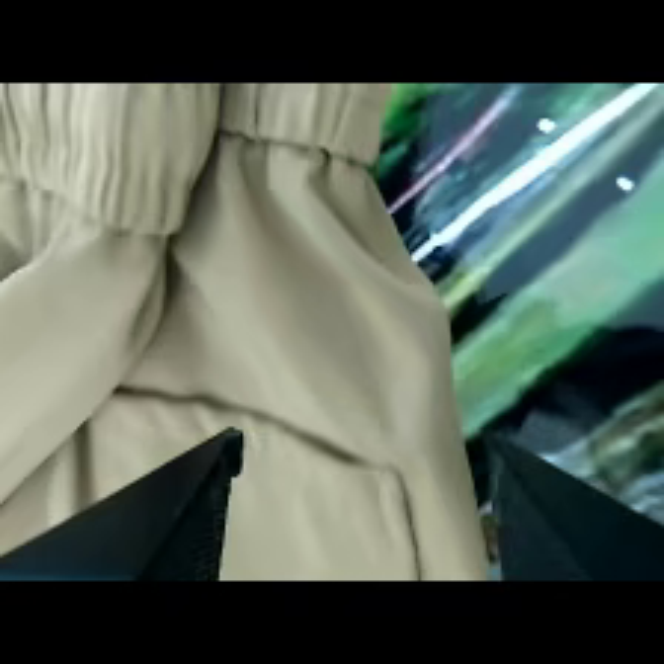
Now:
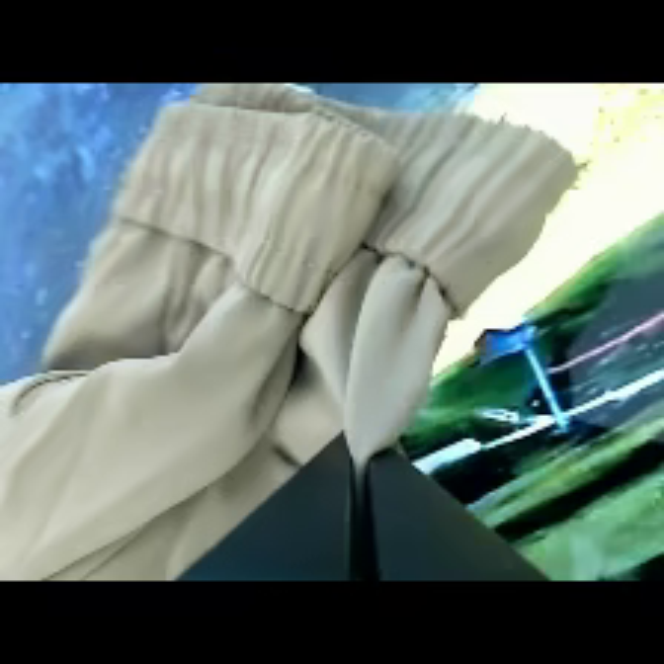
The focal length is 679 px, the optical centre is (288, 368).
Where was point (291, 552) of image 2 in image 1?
on the gripper
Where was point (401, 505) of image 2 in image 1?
on the gripper
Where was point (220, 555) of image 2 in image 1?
on the gripper
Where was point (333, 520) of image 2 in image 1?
on the gripper
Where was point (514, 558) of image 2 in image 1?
on the gripper
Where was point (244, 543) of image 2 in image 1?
on the gripper
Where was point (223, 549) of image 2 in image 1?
on the gripper
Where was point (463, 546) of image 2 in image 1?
on the gripper
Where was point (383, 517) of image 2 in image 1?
on the gripper
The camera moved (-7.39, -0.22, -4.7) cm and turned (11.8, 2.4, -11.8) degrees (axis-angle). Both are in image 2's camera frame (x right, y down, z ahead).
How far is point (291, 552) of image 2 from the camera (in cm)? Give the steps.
Match in image 1: it moves with the camera, so can't triangulate
Depth by eye ≈ 10.4 cm
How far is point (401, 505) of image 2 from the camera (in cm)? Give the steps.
Match in image 1: it moves with the camera, so can't triangulate
Depth by eye ≈ 12.2 cm
